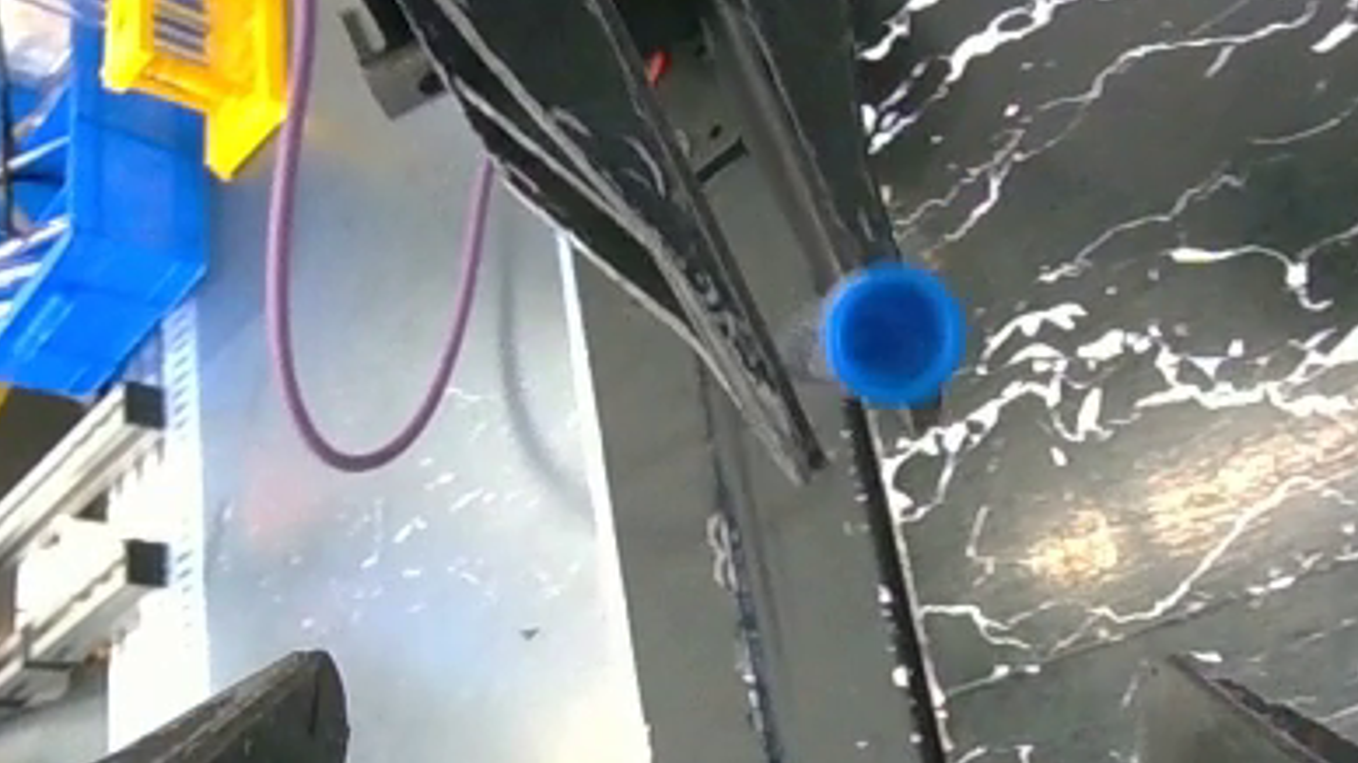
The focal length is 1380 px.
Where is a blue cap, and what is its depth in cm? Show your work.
Position in the image: (894, 327)
Edge pixels: (820, 334), (964, 334)
Apparent size = 964 − 820 = 144 px
True size ≈ 1.4 cm
Distance from the camera = focal length × true size ÷ apparent size = 1380 × 1.4 ÷ 144 = 13.4 cm
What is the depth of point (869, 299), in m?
0.136
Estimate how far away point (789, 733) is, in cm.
47.4
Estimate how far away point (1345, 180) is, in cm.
37.6
